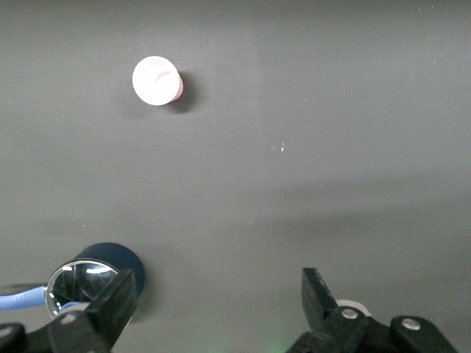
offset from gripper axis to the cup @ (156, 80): left by 12.8 centimetres; up by 20.2 centimetres
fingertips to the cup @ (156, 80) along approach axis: 33.6 centimetres
